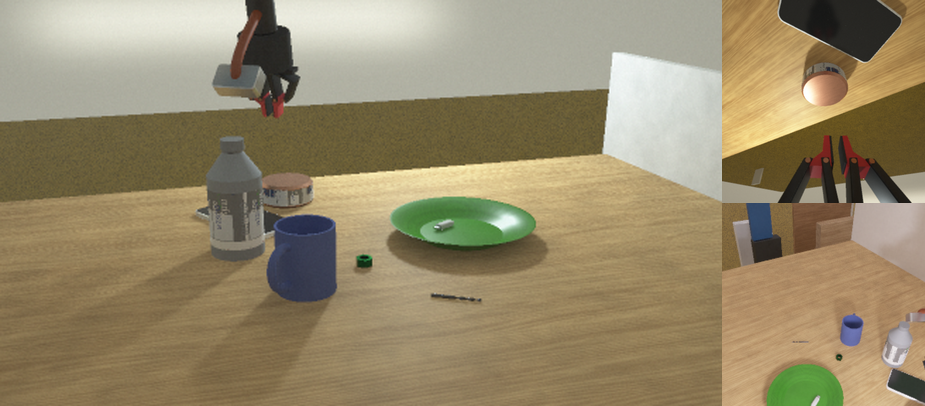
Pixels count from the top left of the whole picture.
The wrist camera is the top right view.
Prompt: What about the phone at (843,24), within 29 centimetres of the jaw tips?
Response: Yes

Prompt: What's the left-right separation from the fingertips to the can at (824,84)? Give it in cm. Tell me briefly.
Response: Approximately 0.8 centimetres left.

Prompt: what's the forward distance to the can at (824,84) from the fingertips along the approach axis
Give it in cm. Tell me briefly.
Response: 10.8 centimetres or so.

